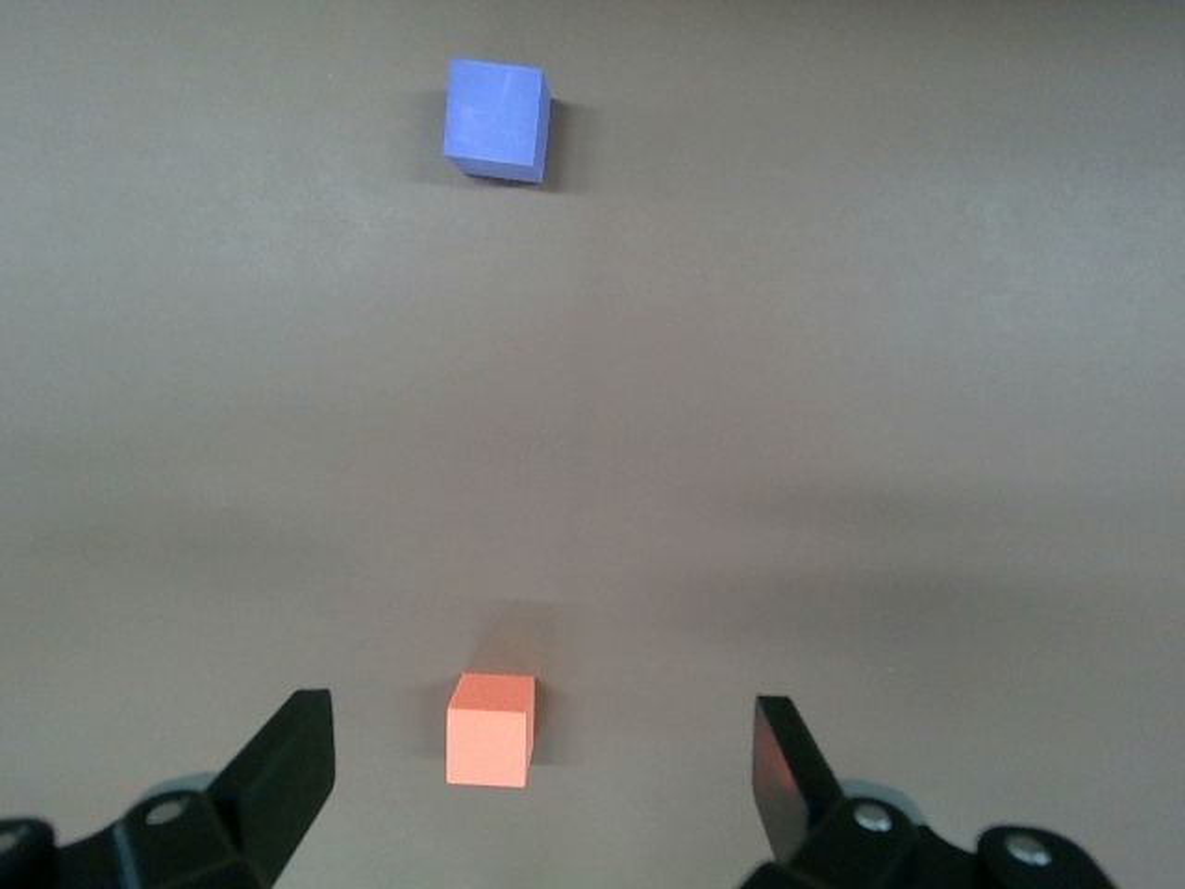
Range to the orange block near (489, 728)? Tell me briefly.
20.9 inches, roughly.

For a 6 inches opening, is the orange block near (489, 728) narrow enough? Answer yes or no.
Yes

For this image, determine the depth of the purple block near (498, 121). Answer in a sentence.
Its depth is about 17.8 inches.

